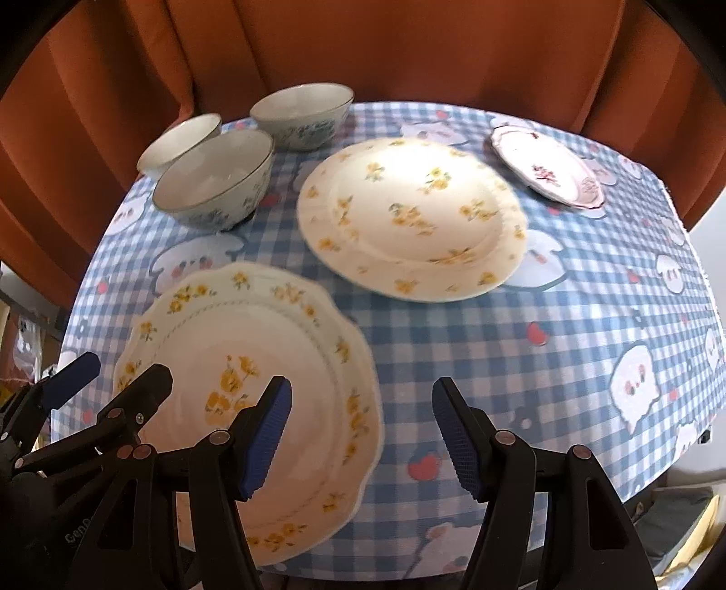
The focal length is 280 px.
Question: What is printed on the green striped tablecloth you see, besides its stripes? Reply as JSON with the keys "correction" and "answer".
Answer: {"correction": "The tablecloth is blue and white checked, not green striped.", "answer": "red hearts and white cartoon figures"}

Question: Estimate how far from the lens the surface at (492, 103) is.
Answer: Approximately 35.1 centimeters.

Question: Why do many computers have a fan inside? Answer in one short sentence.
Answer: A fan moves air over the parts to keep them from overheating.

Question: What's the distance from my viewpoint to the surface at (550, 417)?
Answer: Somewhere near 17.2 centimeters.

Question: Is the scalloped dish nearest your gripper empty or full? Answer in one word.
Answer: Empty

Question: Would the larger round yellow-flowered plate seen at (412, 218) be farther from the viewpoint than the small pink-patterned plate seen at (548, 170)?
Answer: No

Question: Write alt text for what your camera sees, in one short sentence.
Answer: Bowls and floral plates sit on a table with a checked cloth, with a black gripper in the foreground.

